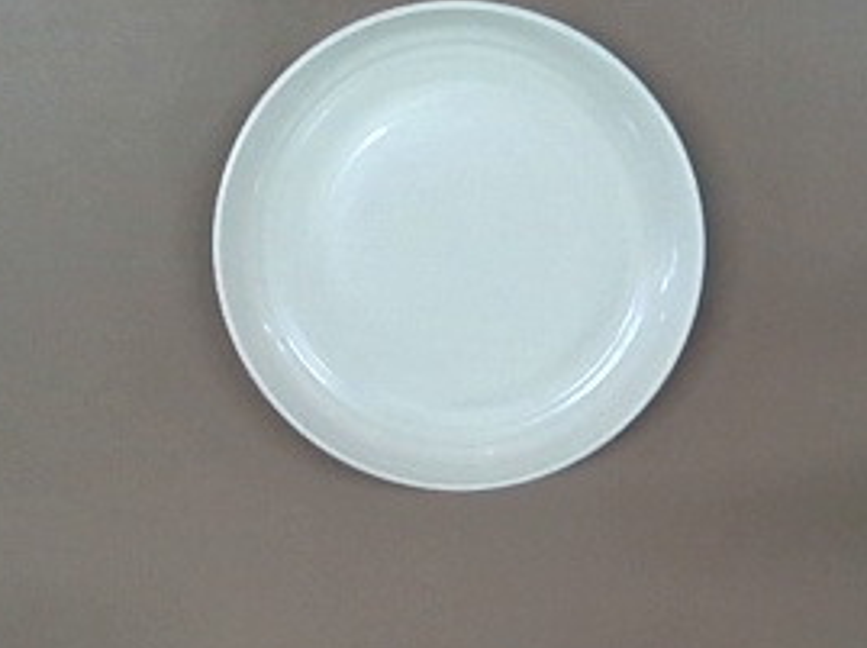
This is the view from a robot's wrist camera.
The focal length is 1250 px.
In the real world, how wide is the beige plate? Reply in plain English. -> Just about 0.201 m.
